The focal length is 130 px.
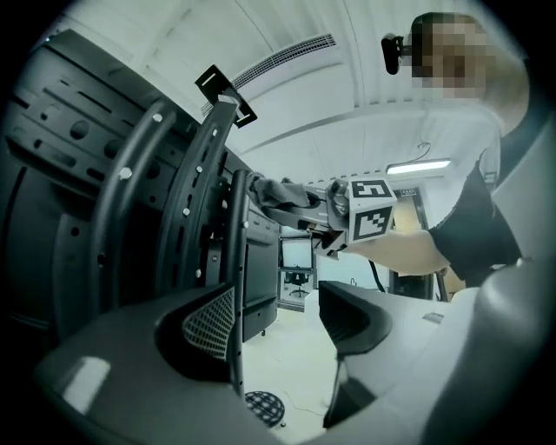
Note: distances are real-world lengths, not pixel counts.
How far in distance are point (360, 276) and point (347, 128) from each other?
115.04 inches

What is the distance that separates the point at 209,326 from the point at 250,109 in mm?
599

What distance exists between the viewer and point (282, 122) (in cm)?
121.8

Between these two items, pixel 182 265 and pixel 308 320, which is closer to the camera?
pixel 182 265

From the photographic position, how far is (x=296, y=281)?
397.0 cm

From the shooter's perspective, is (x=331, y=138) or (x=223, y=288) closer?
(x=223, y=288)

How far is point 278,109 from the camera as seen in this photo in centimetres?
106.9

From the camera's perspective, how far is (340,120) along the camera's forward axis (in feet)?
4.025

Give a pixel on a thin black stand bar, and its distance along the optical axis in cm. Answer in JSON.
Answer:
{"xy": [239, 261], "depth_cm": 24.7}

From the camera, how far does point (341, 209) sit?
0.566 ft

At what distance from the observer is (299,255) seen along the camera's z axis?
10.873ft

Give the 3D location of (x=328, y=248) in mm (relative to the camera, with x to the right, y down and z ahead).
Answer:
(82, 44, 195)

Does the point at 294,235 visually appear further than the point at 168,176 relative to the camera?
Yes

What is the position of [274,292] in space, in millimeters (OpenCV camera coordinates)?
(-7, 341, 569)

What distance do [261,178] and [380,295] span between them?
0.172 m

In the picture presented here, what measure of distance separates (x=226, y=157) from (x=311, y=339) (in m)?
2.573

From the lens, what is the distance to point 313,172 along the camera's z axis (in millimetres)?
2662

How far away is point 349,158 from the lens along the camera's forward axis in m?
2.126
